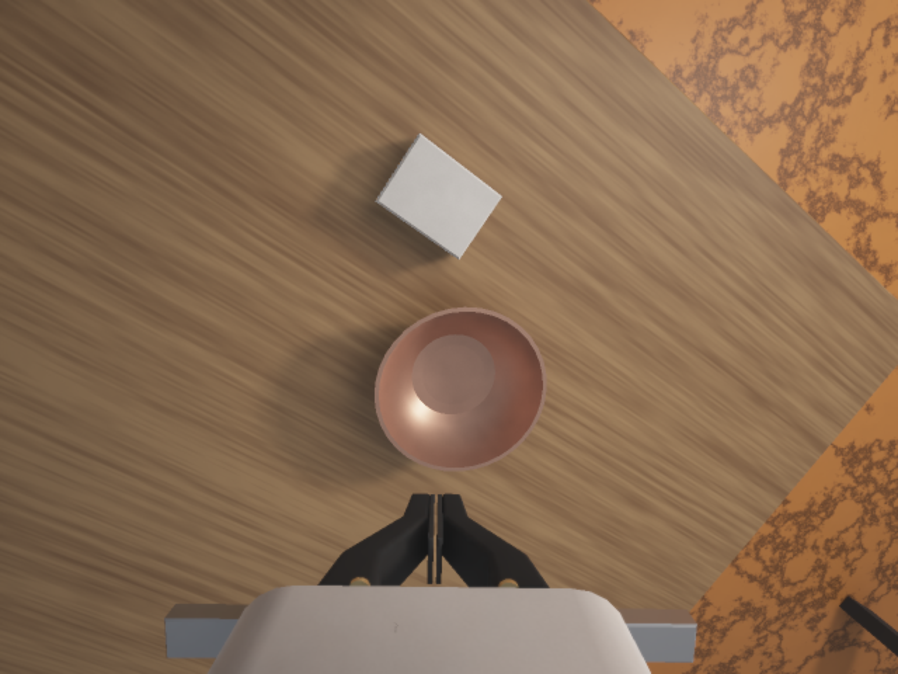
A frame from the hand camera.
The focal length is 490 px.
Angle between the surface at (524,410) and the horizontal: 65 degrees
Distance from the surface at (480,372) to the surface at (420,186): 14.9 centimeters
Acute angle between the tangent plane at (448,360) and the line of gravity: 90 degrees
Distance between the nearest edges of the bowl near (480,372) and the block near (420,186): 3.3 centimeters
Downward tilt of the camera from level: 72 degrees
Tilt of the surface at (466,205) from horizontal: 0 degrees
